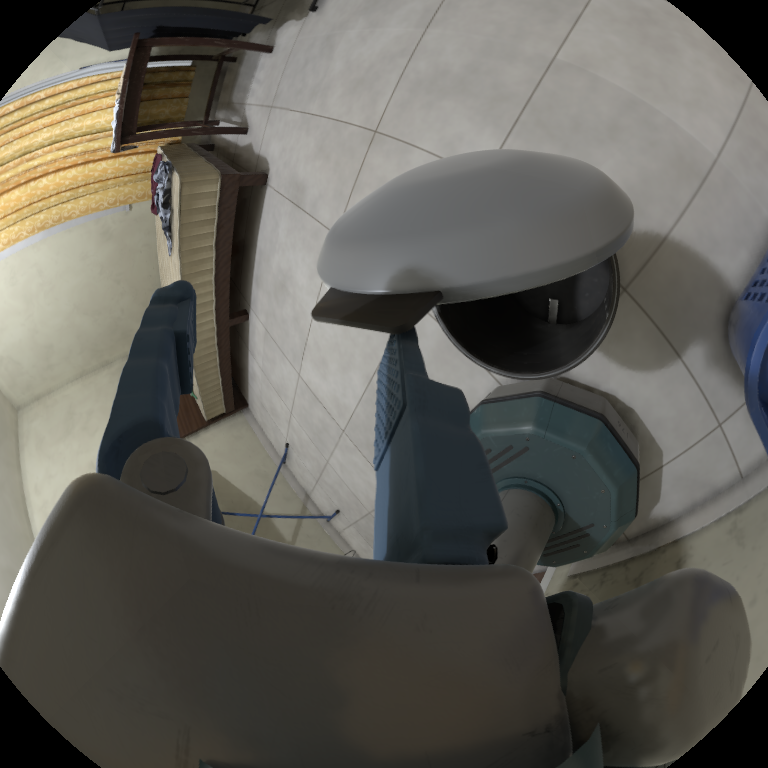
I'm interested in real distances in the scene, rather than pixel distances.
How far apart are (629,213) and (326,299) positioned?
0.18m

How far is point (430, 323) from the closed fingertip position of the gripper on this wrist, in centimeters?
69.5

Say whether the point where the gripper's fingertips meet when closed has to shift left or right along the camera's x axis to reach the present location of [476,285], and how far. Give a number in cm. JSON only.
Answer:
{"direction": "right", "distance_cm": 3.8}

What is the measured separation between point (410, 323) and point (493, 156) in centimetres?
14.5

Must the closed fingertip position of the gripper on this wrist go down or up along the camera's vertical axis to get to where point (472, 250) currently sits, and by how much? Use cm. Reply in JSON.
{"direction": "up", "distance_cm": 3.7}

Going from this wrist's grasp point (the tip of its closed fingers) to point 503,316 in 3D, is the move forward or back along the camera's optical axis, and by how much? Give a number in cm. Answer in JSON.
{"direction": "forward", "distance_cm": 35.1}

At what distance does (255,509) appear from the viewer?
6.621ft

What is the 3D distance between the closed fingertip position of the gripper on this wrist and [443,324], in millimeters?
255

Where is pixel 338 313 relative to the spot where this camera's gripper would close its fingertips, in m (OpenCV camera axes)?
(-0.023, -0.016, -0.004)

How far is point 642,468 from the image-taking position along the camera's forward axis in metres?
0.49

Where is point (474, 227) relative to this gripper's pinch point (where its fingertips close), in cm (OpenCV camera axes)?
(3.9, -4.9, -3.5)

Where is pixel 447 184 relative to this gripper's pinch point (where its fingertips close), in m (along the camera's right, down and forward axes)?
(0.035, -0.091, -0.014)

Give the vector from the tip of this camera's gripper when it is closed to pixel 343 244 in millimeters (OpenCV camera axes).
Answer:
(-25, -65, 14)

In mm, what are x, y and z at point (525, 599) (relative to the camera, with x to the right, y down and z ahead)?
(21, 32, 31)

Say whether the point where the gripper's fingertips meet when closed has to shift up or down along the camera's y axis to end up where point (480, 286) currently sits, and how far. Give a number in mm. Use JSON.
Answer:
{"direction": "up", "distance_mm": 22}

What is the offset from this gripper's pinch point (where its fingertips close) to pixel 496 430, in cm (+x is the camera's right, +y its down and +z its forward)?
(23.0, 11.4, 41.0)

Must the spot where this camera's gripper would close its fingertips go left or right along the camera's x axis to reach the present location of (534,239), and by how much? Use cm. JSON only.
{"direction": "right", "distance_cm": 6.3}

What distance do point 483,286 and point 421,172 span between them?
0.12 m

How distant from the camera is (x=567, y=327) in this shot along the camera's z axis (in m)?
0.49

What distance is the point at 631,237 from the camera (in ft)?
1.20
